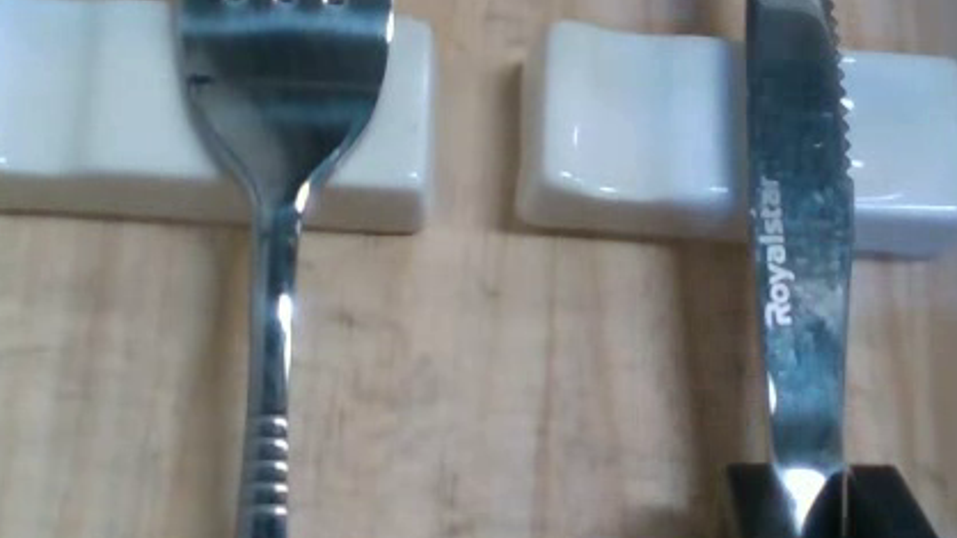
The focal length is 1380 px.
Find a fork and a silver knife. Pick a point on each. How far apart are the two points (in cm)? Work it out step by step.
Fork: pixel (280, 69), depth ~ 20.7 cm
Silver knife: pixel (795, 81), depth ~ 20.1 cm
Difference in the image plane ~ 7.6 cm
Depth difference = 20.7 - 20.1 = 0.6 cm
Total distance = sqrt(difference in the image plane**2 + depth difference**2) = sqrt(7.6**2 + 0.6**2) = 7.6 cm
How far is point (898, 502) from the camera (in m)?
0.164
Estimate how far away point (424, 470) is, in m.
0.215
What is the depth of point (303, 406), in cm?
21.6
